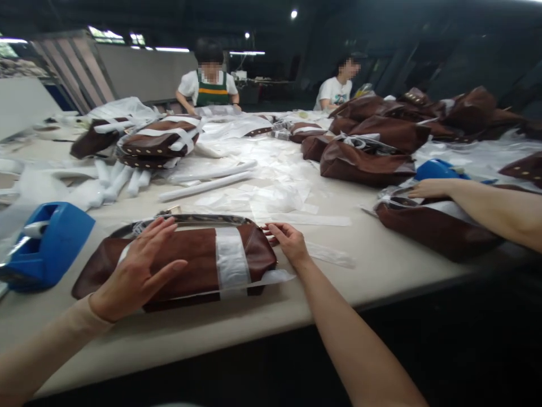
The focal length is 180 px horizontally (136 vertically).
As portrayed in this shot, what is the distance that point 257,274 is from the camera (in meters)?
0.307

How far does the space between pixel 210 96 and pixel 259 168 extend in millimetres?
1254

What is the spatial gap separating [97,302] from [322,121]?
5.476 ft

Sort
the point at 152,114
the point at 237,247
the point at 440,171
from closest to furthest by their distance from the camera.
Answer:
the point at 237,247 → the point at 440,171 → the point at 152,114

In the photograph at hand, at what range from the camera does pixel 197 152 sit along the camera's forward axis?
77.7 cm

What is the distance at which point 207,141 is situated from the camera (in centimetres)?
96.4

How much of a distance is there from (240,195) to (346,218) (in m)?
0.323

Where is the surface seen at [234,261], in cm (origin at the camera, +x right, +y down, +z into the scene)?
(-6.6, 13.8, 31.6)

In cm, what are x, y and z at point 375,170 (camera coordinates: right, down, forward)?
(33.9, -14.4, 67.5)

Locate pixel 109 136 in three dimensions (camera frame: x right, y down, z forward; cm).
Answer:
(-60.2, -33.4, 58.6)

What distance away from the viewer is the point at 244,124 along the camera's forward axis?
105.5 cm

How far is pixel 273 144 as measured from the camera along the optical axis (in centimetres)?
97.6

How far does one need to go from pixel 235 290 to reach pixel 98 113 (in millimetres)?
1474

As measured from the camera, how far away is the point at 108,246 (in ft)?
0.981

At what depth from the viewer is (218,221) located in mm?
466

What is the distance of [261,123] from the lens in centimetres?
104.0

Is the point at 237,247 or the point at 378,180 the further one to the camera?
the point at 378,180

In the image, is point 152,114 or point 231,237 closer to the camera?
point 231,237

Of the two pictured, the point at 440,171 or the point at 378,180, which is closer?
the point at 378,180

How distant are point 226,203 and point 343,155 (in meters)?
0.486

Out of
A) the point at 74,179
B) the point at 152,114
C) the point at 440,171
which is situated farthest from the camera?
the point at 152,114

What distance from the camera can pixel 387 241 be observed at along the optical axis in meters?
0.498

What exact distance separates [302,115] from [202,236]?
176.8 cm
